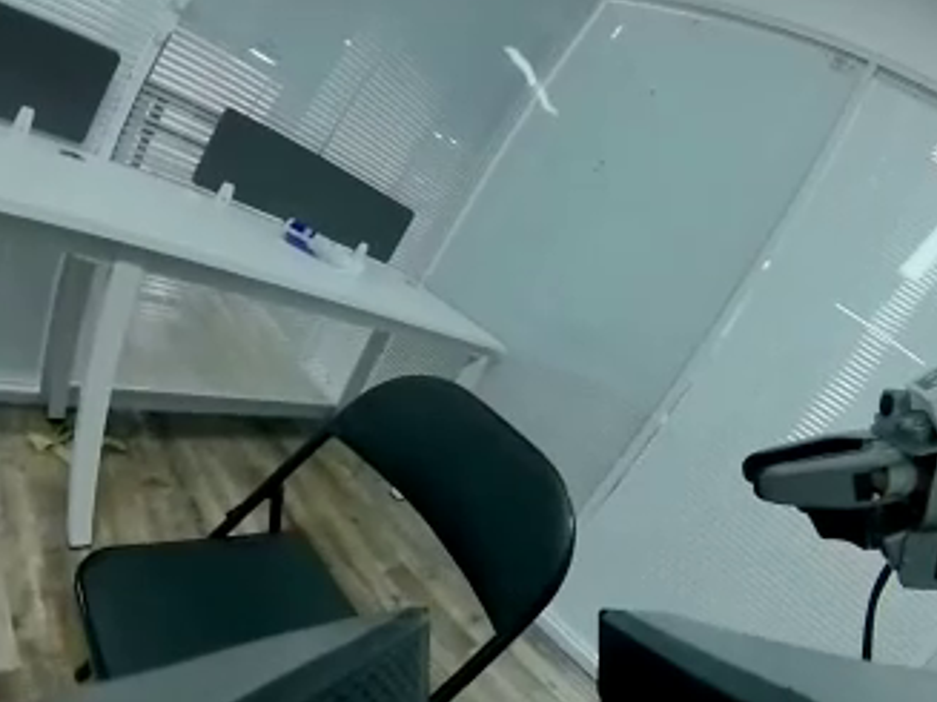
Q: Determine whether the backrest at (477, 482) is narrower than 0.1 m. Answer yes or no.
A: no
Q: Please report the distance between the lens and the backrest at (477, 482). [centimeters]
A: around 59 cm
